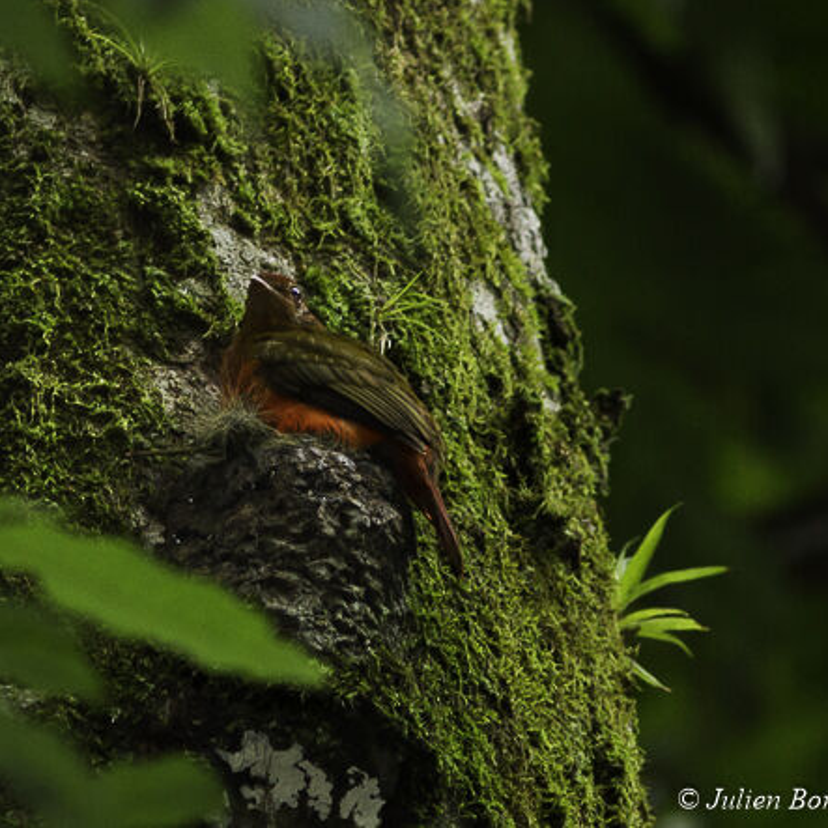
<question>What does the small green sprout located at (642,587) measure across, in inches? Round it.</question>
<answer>It's about 3 inches across.</answer>
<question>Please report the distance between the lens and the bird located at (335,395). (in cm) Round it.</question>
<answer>About 128 centimetres from the camera.</answer>
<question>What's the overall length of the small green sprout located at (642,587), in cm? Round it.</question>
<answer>It measures roughly 11 centimetres.</answer>
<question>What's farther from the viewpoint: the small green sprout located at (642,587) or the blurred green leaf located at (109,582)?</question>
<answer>The small green sprout.</answer>
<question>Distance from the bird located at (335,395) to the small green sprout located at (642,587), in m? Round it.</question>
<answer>Looks like 0.25 metres.</answer>
